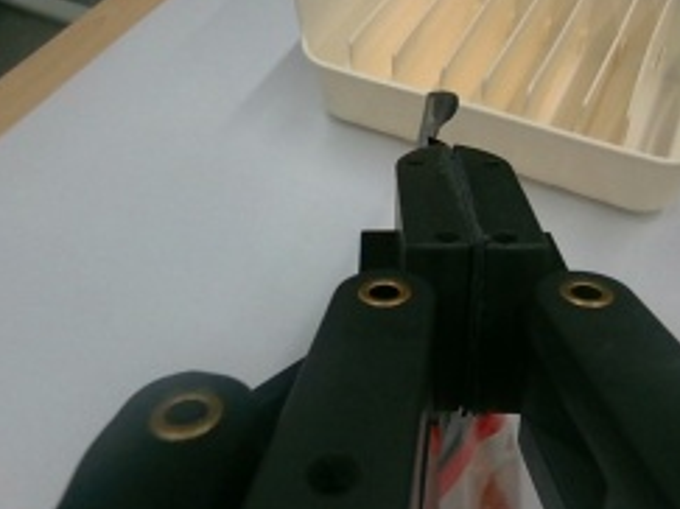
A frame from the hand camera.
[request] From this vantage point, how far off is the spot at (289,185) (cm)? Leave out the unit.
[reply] 35.5
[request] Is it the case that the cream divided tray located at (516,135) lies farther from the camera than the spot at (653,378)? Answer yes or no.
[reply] Yes.
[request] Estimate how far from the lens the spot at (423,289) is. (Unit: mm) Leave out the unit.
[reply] 78
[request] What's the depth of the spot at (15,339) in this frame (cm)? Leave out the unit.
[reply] 31.8
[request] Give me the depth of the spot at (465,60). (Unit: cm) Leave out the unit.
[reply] 35.2
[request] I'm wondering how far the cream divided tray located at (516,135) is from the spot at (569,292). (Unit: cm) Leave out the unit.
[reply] 24.2
